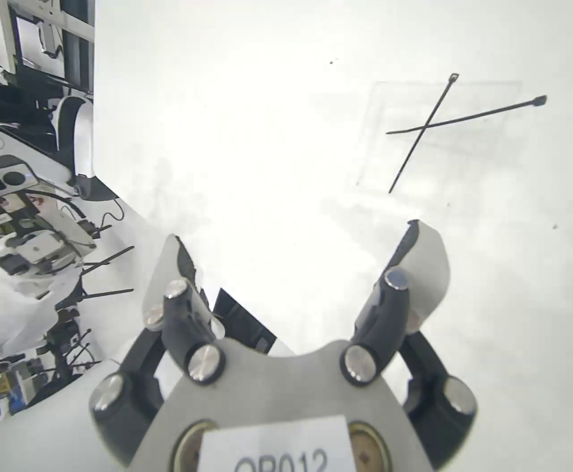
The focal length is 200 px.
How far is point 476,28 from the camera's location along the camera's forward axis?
155 mm

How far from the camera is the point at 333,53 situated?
0.21 metres

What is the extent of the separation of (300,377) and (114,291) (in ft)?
10.27

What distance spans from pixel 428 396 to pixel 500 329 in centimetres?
17.0

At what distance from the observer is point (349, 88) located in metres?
0.21

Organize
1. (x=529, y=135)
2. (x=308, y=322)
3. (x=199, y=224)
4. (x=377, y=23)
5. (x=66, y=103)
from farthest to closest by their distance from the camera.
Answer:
(x=66, y=103) > (x=199, y=224) > (x=308, y=322) > (x=377, y=23) > (x=529, y=135)

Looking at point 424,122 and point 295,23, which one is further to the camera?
point 295,23

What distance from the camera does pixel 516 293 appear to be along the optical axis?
165 millimetres

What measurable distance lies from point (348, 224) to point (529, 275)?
0.15 meters

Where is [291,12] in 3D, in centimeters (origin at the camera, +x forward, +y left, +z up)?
(22.2, 0.9, 23.4)

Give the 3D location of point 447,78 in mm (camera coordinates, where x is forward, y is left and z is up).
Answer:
(169, -126, 121)

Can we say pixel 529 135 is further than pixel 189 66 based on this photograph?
No

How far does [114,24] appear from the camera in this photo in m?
0.37

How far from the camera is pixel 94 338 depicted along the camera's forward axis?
3.09 meters

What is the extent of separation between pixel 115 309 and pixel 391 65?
11.230 ft

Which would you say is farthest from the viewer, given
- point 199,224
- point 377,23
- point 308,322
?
point 199,224

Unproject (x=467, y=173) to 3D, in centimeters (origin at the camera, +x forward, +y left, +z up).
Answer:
(17.2, -14.6, 4.2)

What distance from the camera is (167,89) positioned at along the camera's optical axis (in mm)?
338

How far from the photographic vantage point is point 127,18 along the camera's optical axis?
35.1 cm

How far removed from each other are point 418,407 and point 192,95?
0.42 meters

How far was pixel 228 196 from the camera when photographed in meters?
0.33

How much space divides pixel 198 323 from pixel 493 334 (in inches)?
9.53

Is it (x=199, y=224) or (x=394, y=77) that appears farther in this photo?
(x=199, y=224)
